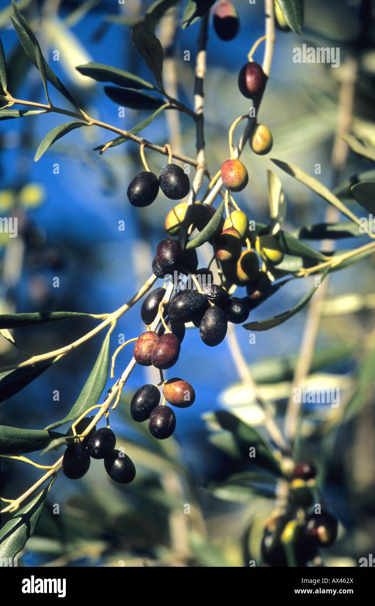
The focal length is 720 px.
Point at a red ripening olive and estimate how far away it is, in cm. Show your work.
Position in the image: (323, 528)
Endpoints: (316, 513), (330, 546)
Size in the image = sqrt((330 - 316)^2 + (546 - 513)^2) = 36 px
Physical size: about 2.1 cm
Distance = focal length * physical size / size in the image = 720 * 2.1 / 36 = 42.0 cm
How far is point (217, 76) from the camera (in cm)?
69.3
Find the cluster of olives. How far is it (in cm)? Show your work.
Position in the image: (298, 528)
Endpoints: (284, 566), (313, 465)
Size in the image = sqrt((313 - 284)^2 + (566 - 465)^2) = 105 px
Physical size: about 6.3 cm
Distance = focal length * physical size / size in the image = 720 * 6.3 / 105 = 43.2 cm
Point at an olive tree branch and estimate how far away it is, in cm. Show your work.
Position in the image: (320, 294)
Endpoints: (296, 455), (354, 61)
Size in the image = sqrt((354 - 296)^2 + (455 - 61)^2) = 398 px
Physical size: about 26.4 cm
Distance = focal length * physical size / size in the image = 720 * 26.4 / 398 = 47.8 cm
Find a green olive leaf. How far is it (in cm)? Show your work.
Position in the image: (90, 385)
Endpoints: (59, 427), (110, 329)
Size in the image = sqrt((110 - 59)^2 + (427 - 329)^2) = 110 px
Physical size: about 5.1 cm
Distance = focal length * physical size / size in the image = 720 * 5.1 / 110 = 33.4 cm
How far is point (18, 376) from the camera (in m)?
0.339
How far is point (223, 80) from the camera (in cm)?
69.8
